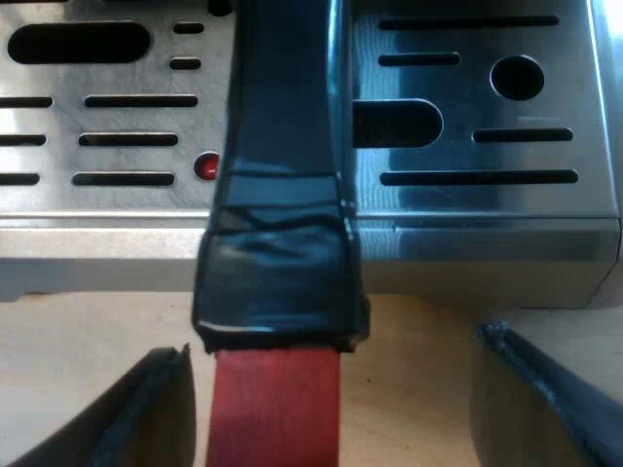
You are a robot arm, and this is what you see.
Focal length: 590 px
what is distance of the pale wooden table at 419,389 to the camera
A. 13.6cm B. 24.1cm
B
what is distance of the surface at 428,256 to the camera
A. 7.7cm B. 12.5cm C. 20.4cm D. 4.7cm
C
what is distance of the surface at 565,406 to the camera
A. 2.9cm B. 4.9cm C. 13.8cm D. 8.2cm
D
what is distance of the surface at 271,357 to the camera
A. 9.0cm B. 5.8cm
A
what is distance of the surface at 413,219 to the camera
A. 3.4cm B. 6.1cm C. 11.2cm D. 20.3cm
D
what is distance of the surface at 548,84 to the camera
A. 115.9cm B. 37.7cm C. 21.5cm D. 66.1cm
C
